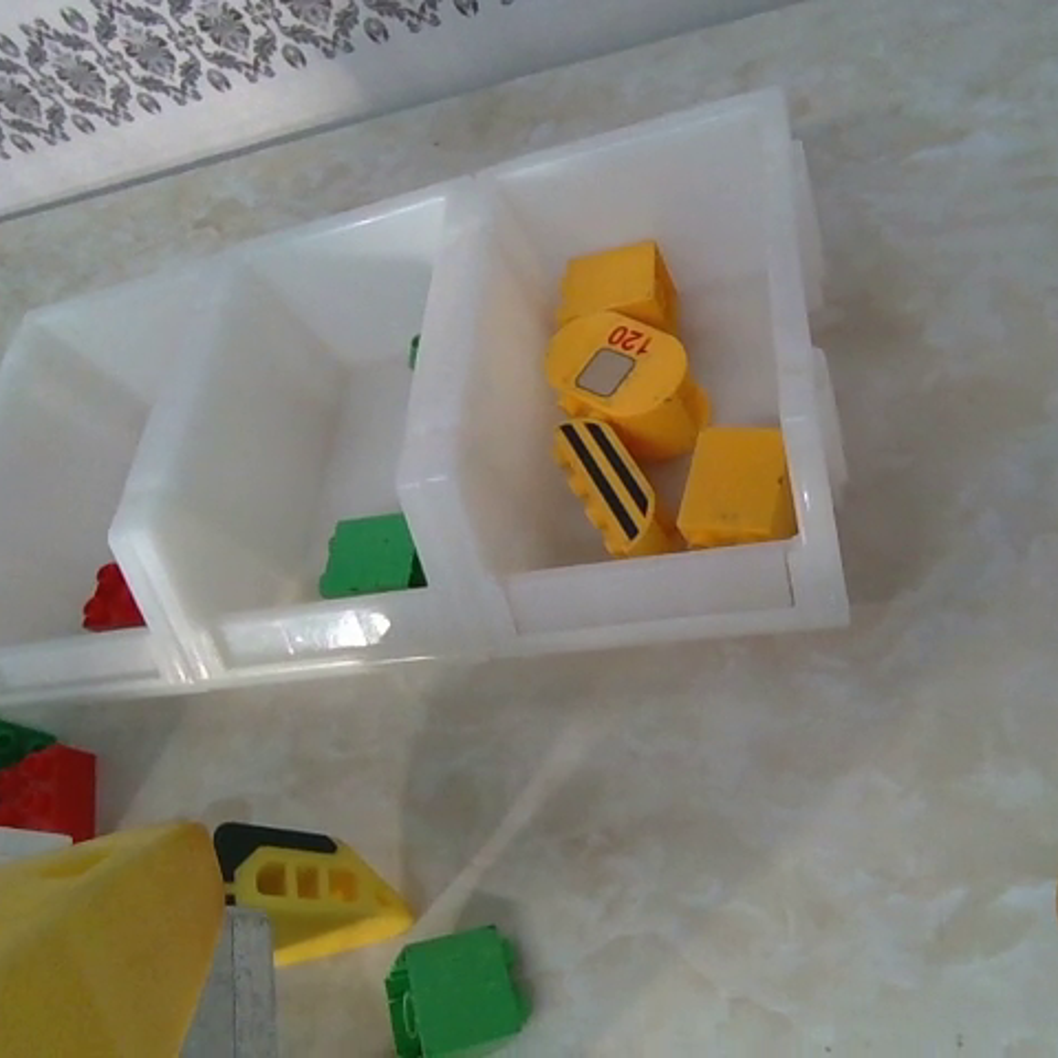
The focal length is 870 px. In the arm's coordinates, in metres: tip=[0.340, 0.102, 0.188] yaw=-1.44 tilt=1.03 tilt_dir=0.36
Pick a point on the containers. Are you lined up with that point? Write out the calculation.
Containers: at (660, 598)
Where the gripper would land, going straight down: (867, 978)
Error right in the image ≈ -0.043 m
Error up in the image ≈ 0.104 m
Image right, in the arm's axes = (cos(yaw), sin(yaw)) = (cos(-1.44), sin(-1.44)) = (0.130, -0.991)
Image up, in the arm's axes = (-sin(yaw), cos(yaw)) = (0.991, 0.130)
Move = error right · image right + error up · image up = -0.043 · (0.130, -0.991) + 0.104 · (0.991, 0.130) = (0.097, 0.056) m
Target = tip + move = (0.340, 0.102) + (0.097, 0.056) = (0.437, 0.158) m
Length of the move = √(0.097² + 0.056²) = 0.112 m
Lined up (within 0.02 m)? 0.112 ≥ 0.02, so no
